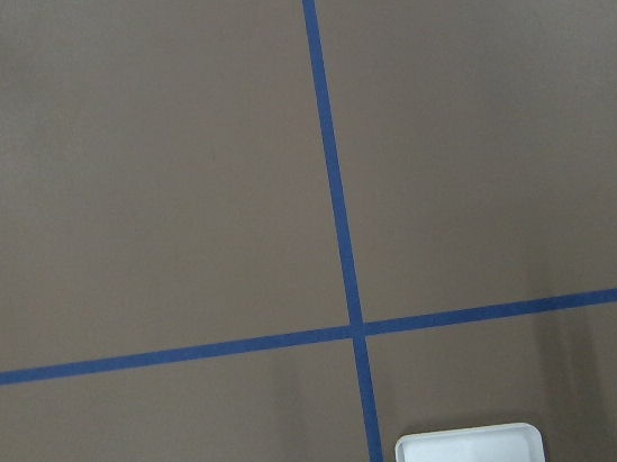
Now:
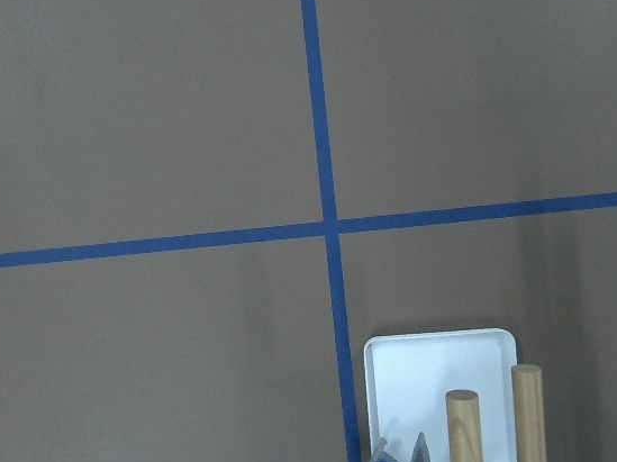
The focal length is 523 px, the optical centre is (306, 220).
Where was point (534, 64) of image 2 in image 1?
[535, 173]
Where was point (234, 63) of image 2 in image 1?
[262, 182]
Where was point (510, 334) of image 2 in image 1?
[535, 428]
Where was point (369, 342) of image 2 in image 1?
[400, 441]
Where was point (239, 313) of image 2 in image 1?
[274, 416]
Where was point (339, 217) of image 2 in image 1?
[365, 320]
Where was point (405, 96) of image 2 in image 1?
[419, 205]
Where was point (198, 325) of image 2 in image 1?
[234, 430]
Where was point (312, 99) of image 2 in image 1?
[335, 211]
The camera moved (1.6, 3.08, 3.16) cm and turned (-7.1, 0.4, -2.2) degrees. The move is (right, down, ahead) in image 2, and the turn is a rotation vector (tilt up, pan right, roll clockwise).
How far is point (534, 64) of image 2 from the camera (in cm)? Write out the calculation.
Same point in image 1: (535, 173)
Lens distortion: small
Without the rotation = (535, 173) rotated by (7.1, -0.4, 2.2) degrees = (538, 116)
Parallax in y = 116 - 64 = 52 px
Pixels from centre = 116 - 220 = -104 px
Depth = (focal length · move down - pixels from centre · move ahead) / parallax = (523 · 3.08 - (-104) · 3.16) / 52 = (1610.84 - (-328.64)) / 52 = 1939.48 / 52 = 37.3 cm
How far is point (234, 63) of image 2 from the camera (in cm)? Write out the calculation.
Same point in image 1: (262, 182)
Lens distortion: small
Without the rotation = (262, 182) rotated by (7.1, -0.4, 2.2) degrees = (260, 114)
Parallax in y = 114 - 63 = 51 px
Pixels from centre = 114 - 220 = -106 px
Depth = (focal length · move down - pixels from centre · move ahead) / parallax = (523 · 3.08 - (-106) · 3.16) / 51 = (1610.84 - (-334.96)) / 51 = 1945.8 / 51 = 38.2 cm
